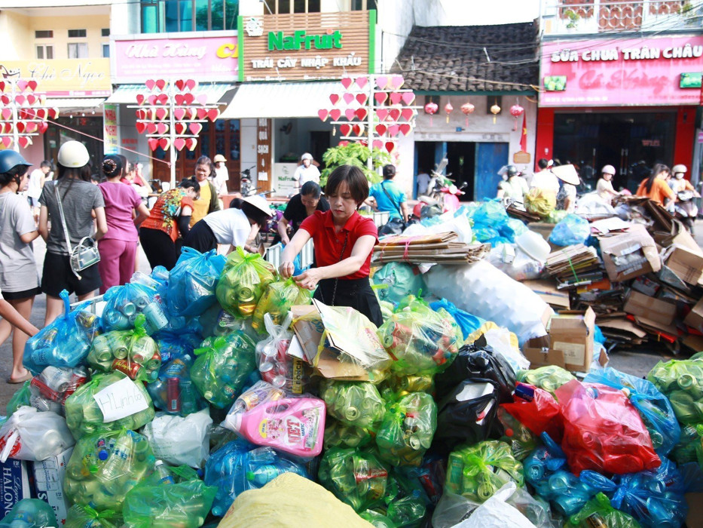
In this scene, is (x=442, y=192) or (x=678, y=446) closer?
(x=678, y=446)

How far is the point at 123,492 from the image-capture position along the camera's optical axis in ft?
9.29

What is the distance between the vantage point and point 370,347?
296cm

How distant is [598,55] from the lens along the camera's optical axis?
16.8 m

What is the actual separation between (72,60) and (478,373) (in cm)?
2175

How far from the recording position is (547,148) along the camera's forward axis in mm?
18072

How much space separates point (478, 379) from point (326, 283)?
3.29 feet

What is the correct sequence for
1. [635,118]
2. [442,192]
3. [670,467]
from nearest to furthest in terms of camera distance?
[670,467] < [442,192] < [635,118]

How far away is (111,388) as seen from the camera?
301 centimetres

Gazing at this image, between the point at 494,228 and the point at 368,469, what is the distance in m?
4.59

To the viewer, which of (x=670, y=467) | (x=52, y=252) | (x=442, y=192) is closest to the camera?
(x=670, y=467)

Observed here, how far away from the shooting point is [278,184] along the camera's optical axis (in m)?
19.8

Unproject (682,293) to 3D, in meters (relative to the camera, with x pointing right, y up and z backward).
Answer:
(3.08, -0.28, -5.81)

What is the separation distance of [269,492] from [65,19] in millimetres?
25051

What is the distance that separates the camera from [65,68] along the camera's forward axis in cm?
2108

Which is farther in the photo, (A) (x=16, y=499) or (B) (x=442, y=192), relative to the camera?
(B) (x=442, y=192)

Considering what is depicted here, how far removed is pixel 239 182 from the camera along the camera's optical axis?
20.7 m

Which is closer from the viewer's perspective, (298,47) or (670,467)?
(670,467)

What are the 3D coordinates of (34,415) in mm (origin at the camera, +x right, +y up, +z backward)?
(-1558, -746, -3089)

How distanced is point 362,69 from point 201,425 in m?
16.9

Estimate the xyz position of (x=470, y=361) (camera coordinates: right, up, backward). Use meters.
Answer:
(0.58, -0.47, -3.03)

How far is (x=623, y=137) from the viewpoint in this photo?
18.3 m

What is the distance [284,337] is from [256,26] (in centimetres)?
1802
